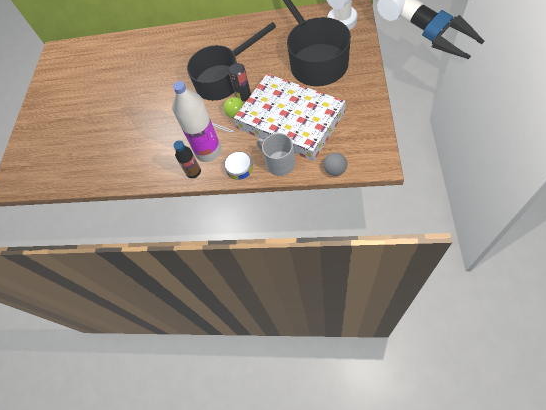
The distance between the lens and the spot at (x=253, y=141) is 1.33 m.
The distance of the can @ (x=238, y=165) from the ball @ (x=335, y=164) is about 0.28 m.
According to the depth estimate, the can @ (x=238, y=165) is 1.26 m from the camera.
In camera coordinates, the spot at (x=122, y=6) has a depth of 1.54 m.
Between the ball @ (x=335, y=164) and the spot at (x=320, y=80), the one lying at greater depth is the spot at (x=320, y=80).
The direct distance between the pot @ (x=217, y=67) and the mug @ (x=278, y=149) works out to 0.44 m.
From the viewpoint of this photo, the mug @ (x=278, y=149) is 1.29 m away.
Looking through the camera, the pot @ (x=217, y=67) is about 1.49 m away.
